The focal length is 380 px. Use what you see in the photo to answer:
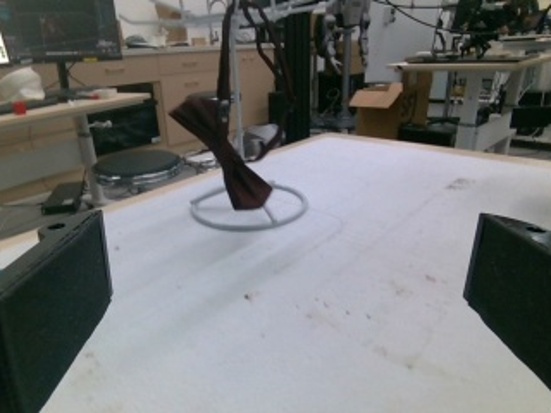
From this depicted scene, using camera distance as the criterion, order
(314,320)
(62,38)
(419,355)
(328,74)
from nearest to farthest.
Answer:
1. (419,355)
2. (314,320)
3. (62,38)
4. (328,74)

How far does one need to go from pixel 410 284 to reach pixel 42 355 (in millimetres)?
284

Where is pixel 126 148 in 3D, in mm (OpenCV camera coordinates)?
(-1148, -444, 2798)

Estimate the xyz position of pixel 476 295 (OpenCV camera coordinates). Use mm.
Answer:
(50, 22, 96)

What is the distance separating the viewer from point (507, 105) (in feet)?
8.04

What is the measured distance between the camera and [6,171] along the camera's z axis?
5.301 ft

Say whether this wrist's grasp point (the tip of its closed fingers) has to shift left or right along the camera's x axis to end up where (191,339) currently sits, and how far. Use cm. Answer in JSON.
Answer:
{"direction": "left", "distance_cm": 5.7}

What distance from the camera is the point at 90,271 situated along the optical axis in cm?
8.0

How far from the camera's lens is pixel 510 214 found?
42.1 cm

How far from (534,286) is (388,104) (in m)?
2.31

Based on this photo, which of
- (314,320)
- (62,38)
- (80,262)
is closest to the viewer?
(80,262)

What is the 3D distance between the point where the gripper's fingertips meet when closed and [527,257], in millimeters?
61

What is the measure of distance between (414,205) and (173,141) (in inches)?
110.28

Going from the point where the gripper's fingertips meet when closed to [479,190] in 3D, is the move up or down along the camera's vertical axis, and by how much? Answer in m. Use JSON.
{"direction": "up", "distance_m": 0.028}

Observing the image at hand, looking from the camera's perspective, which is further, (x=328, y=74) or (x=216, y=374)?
(x=328, y=74)

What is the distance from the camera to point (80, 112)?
141.2cm

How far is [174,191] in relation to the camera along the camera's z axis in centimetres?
50.4

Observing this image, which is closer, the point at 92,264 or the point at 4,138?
the point at 92,264

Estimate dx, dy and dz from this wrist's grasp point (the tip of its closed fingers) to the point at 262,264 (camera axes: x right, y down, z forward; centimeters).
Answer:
(-1.4, 4.4, 21.8)

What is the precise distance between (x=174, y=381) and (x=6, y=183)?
1.86 metres

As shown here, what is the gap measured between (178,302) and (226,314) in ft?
0.14

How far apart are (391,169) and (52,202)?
2.19m

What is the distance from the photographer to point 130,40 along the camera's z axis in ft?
8.74

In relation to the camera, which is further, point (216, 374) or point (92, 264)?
point (216, 374)

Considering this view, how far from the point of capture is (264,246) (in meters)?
0.36

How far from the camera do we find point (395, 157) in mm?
632

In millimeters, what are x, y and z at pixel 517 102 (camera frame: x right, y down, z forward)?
(1574, -681, 2538)
